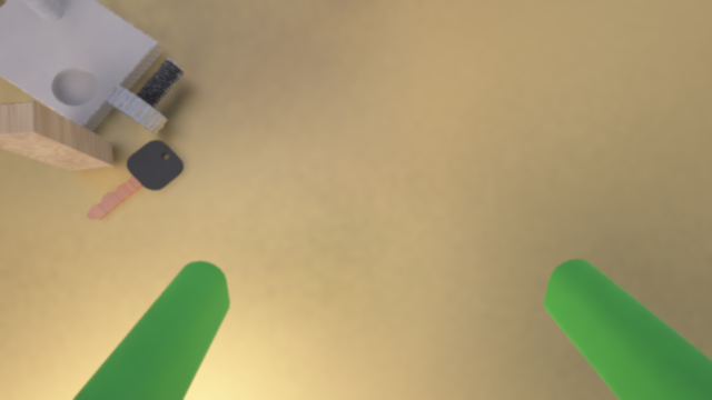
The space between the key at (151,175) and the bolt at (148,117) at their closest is 0.3 centimeters.
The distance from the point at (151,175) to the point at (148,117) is 3.4 centimeters.
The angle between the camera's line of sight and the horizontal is 78 deg.
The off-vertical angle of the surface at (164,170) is 90 deg.
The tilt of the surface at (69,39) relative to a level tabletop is 0 deg.
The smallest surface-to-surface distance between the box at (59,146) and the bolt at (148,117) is 1.7 centimeters.
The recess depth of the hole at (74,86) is 0.5 centimeters.
